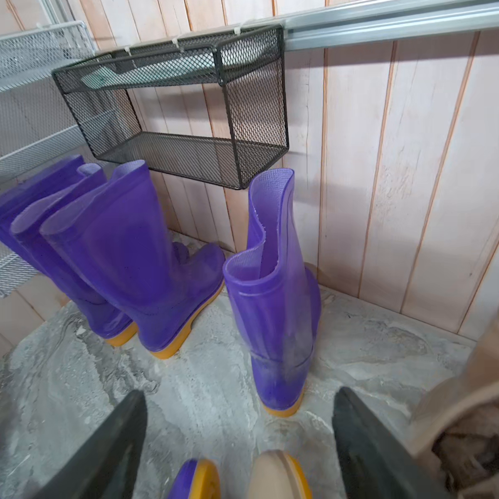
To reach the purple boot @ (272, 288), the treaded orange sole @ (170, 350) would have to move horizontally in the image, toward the right.
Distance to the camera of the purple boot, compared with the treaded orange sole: closer.
